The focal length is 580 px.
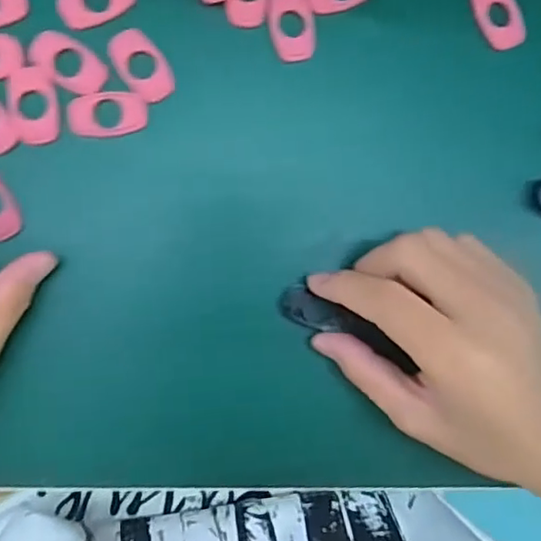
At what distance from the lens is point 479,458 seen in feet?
0.76

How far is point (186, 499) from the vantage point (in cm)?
39.7

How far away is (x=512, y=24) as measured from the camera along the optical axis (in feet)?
0.90

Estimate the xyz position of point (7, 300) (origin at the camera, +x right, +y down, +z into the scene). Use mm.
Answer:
(-107, 12, 235)

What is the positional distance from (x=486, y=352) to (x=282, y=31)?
16.3cm

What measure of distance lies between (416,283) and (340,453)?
0.10 metres

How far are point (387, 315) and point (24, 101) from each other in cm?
17.7

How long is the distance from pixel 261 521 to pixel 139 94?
0.901 feet

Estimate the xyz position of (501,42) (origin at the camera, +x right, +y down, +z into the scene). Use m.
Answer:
(0.111, -0.110, 0.274)

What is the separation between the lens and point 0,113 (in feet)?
0.80

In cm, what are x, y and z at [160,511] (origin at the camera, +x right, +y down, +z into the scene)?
(-7.4, 16.1, 39.4)

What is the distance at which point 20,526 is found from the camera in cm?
32.4

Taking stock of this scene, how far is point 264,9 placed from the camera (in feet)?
0.84

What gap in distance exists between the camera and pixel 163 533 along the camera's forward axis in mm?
374

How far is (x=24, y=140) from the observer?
0.25 meters

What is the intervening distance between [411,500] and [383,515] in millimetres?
21

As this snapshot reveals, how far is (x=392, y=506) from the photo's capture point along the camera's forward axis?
0.38m
